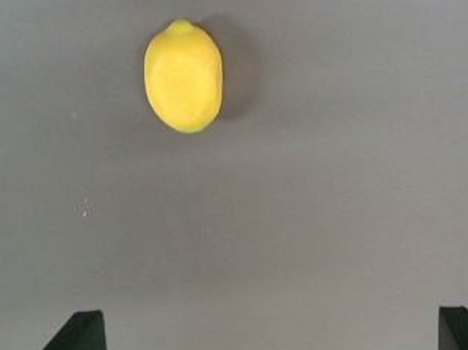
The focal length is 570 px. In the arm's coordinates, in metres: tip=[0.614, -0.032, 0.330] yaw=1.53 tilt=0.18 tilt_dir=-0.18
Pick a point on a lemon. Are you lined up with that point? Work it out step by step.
Lemon: pixel (181, 59)
Spot straight below the gripper: (302, 68)
Offset right in the picture ≈ -0.092 m
Offset up in the picture ≈ 0.019 m
Picture right, in the arm's axes = (cos(yaw), sin(yaw)) = (cos(1.53), sin(1.53)) = (0.041, 0.999)
Picture up, in the arm's axes = (-sin(yaw), cos(yaw)) = (-0.999, 0.041)
Move = offset right · picture right + offset up · picture up = -0.092 · (0.041, 0.999) + 0.019 · (-0.999, 0.041) = (-0.023, -0.091) m
Target = tip + move = (0.614, -0.032) + (-0.023, -0.091) = (0.591, -0.123) m
Length of the move = √((-0.023)² + (-0.091)²) = 0.094 m
Lined up (within 0.02 m)? 0.094 ≥ 0.02, so no
